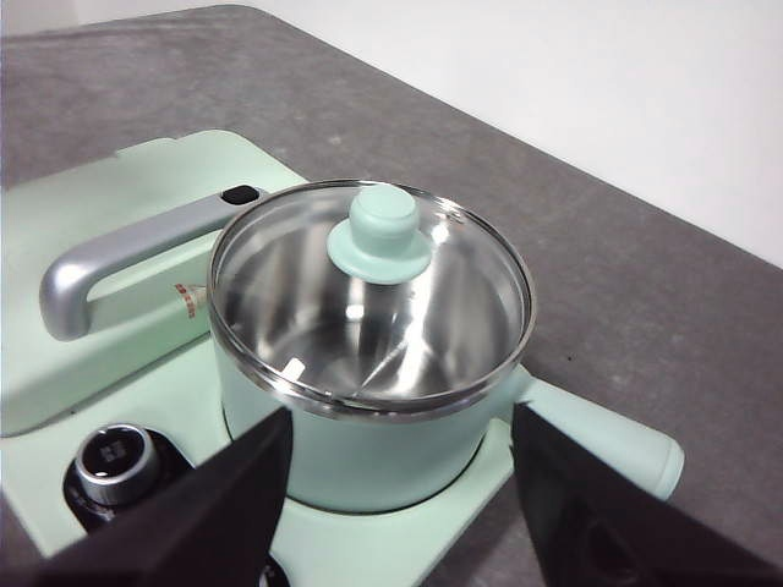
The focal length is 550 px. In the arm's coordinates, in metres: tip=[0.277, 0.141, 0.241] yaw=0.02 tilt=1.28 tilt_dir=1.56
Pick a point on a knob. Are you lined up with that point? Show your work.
Knob: at (118, 465)
Spot straight below the gripper: below the image
Gap right in the image ~ -0.117 m
Gap up in the image ~ 0.073 m
Image right, in the arm's axes = (cos(yaw), sin(yaw)) = (cos(0.02), sin(0.02)) = (1.000, 0.020)
Image up, in the arm's axes = (-sin(yaw), cos(yaw)) = (-0.020, 1.000)
Move = gap right * image right + gap up * image up = -0.117 * (1.000, 0.020) + 0.073 * (-0.020, 1.000) = (-0.118, 0.071) m
Target = tip + move = (0.277, 0.141) + (-0.118, 0.071) = (0.159, 0.212) m
Distance to move = sqrt((-0.118)**2 + 0.071**2) = 0.138 m
Lined up (within 0.02 m)? 0.138 >= 0.02, so no
